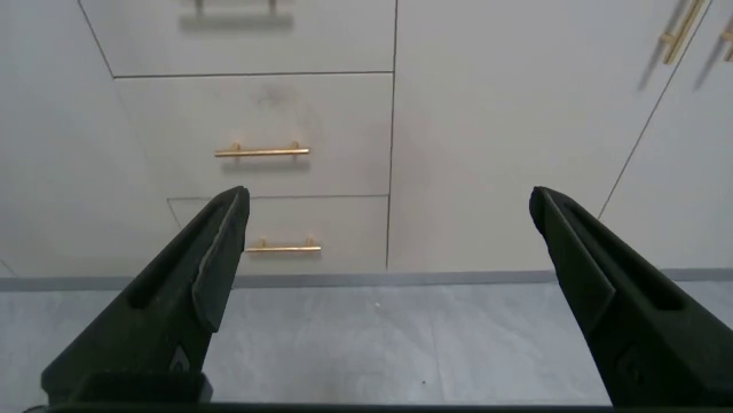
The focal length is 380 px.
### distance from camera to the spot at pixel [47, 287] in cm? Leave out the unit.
85.8

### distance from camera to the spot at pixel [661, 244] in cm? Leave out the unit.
84.1

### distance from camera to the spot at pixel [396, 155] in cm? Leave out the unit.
64.4

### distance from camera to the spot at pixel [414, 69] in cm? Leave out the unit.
54.4

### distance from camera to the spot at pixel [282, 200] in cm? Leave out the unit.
70.5

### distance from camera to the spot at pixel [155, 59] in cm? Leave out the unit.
52.3

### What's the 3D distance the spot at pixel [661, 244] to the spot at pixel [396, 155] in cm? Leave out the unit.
66.9

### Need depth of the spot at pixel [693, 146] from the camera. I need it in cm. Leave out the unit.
65.2

